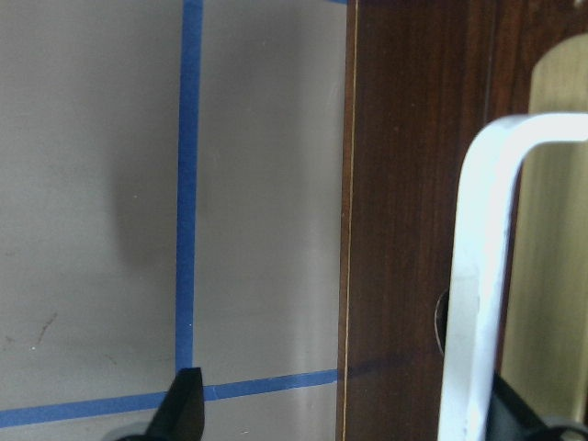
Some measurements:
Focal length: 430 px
1. What's the left-right separation from the fingertips to the white loop handle located at x=477, y=275? I need it in cm. Positive means left.
-4.1
2. Using the camera on my hand, how far up or down is the white loop handle located at x=477, y=275 from where I point? I need it in cm. Count down as positive.
-4.5
